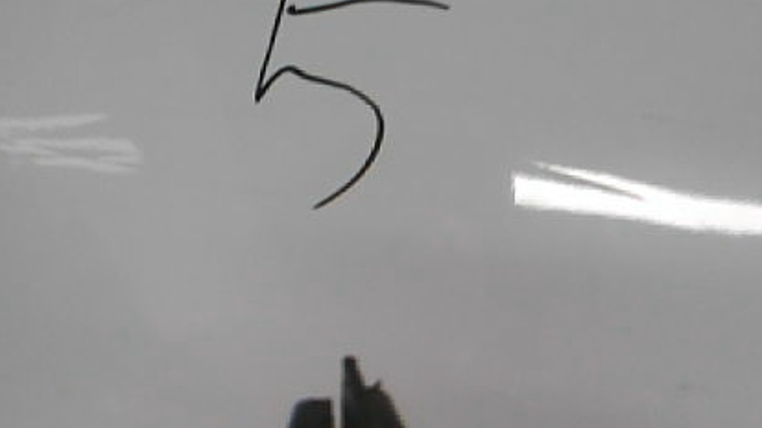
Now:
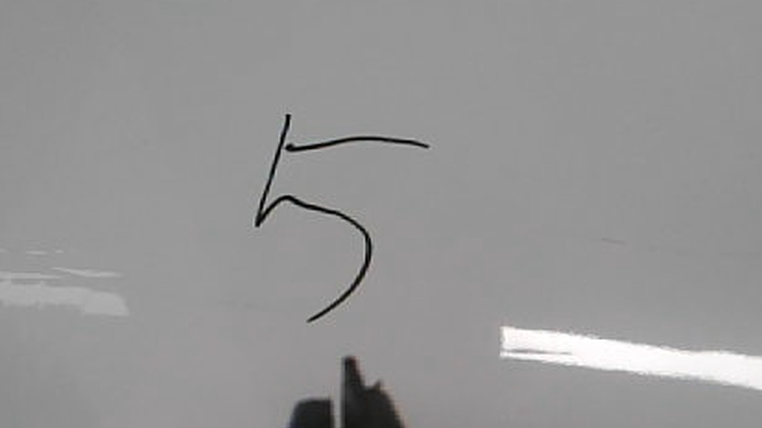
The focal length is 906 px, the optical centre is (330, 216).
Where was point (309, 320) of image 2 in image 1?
[315, 205]
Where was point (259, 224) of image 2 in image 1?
[259, 98]
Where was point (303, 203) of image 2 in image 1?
[308, 75]
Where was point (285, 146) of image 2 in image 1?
[286, 8]
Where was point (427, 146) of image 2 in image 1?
[445, 7]
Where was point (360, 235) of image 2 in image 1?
[371, 112]
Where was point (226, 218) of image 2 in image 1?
[223, 92]
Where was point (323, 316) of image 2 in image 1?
[331, 201]
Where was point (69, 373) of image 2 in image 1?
[62, 259]
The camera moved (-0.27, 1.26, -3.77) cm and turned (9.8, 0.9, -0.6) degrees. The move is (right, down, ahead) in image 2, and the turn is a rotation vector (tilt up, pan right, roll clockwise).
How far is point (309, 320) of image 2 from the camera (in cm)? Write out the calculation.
In image 1: (315, 205)
Lens distortion: small
Corrected for the turn = (315, 205) rotated by (-9.8, -0.9, 0.6) degrees = (300, 361)
Parallax in y = 361 - 320 = 41 px
Pixels from centre = 361 - 216 = 145 px
Depth = (focal length × move down - pixels from centre × move ahead) / parallax = (906 × 1.26 - 145 × (-3.77)) / 41 = (1141.56 - (-546.65)) / 41 = 1688.21 / 41 = 41.2 cm
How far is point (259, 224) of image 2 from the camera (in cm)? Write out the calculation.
In image 1: (259, 98)
Lens distortion: small
Corrected for the turn = (259, 98) rotated by (-9.8, -0.9, 0.6) degrees = (246, 253)
Parallax in y = 253 - 224 = 29 px
Pixels from centre = 253 - 216 = 37 px
Depth = (focal length × move down - pixels from centre × move ahead) / parallax = (906 × 1.26 - 37 × (-3.77)) / 29 = (1141.56 - (-139.49)) / 29 = 1281.05 / 29 = 44.2 cm
